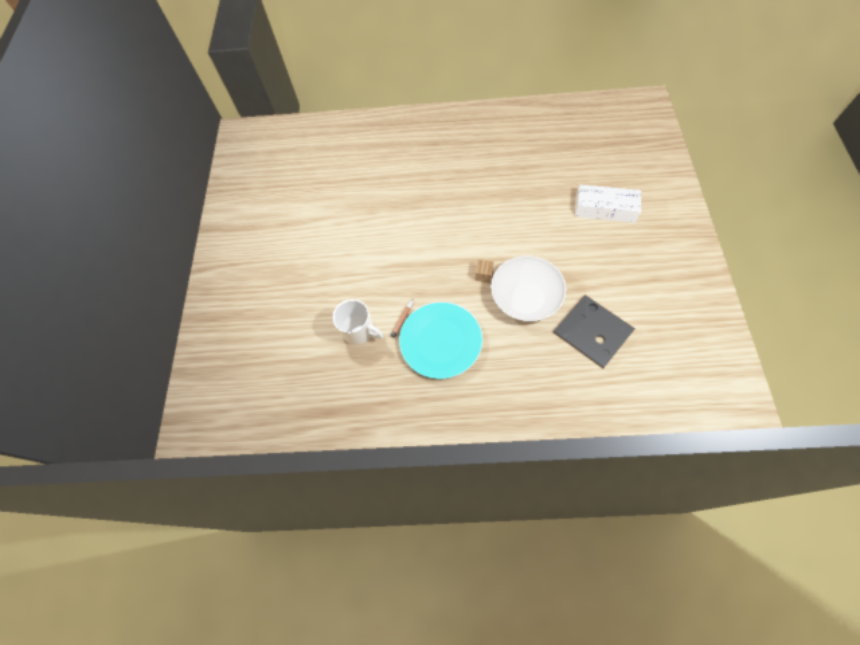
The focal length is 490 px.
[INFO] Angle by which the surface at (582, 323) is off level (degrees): 1°
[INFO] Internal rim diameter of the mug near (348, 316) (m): 0.078 metres
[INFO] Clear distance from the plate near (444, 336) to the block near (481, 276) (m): 0.085 metres
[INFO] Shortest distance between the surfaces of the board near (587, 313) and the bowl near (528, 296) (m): 0.032 metres
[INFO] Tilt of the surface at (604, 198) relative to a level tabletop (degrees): 0°
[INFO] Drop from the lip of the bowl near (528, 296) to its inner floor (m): 0.049 metres
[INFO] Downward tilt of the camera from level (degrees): 65°
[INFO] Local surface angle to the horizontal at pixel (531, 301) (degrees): 0°
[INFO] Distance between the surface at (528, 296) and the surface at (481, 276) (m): 0.121 metres
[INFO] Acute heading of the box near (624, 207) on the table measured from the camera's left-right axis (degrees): 10°
